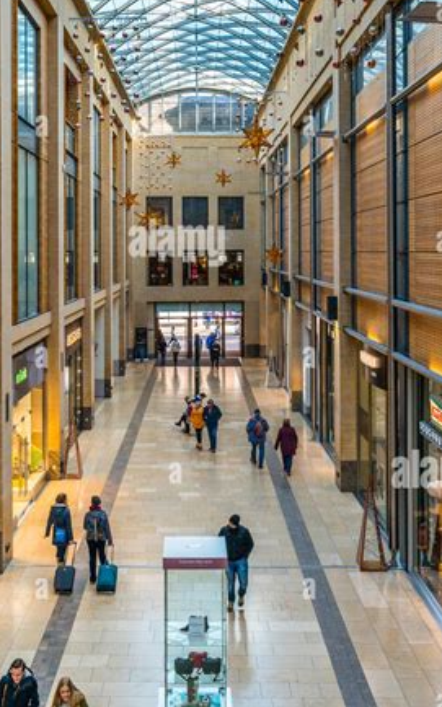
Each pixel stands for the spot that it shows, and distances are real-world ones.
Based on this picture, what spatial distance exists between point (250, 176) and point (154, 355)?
12543 mm

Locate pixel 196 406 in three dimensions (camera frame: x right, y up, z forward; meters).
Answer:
(-0.77, -1.59, 23.34)

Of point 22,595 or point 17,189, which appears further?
point 17,189

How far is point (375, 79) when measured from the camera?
48.5 ft

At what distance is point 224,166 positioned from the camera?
45.6m

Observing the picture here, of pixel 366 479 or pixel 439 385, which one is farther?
pixel 366 479

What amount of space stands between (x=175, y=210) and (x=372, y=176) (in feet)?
103

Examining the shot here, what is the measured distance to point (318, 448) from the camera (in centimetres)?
2318

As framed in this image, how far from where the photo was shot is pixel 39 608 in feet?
39.0

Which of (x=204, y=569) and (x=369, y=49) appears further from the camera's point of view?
(x=369, y=49)

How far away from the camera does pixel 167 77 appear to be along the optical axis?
150 feet

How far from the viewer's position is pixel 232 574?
12.2 m

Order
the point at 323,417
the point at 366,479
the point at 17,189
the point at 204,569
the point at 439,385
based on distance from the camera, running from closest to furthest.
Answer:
the point at 204,569 → the point at 439,385 → the point at 17,189 → the point at 366,479 → the point at 323,417

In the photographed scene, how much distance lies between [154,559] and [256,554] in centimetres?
192

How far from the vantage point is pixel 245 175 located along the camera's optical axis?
4569 cm

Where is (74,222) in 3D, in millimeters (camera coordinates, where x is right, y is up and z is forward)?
(-4741, 4247, 23715)

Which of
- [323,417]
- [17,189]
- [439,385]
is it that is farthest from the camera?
[323,417]

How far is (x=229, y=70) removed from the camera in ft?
144

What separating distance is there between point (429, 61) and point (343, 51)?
6.83 metres

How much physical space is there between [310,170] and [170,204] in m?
23.0

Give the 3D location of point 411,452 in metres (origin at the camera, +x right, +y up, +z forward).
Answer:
(3.25, -1.66, 13.29)

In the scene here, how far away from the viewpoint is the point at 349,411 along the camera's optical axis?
18472 mm

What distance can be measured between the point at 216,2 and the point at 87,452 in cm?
2146
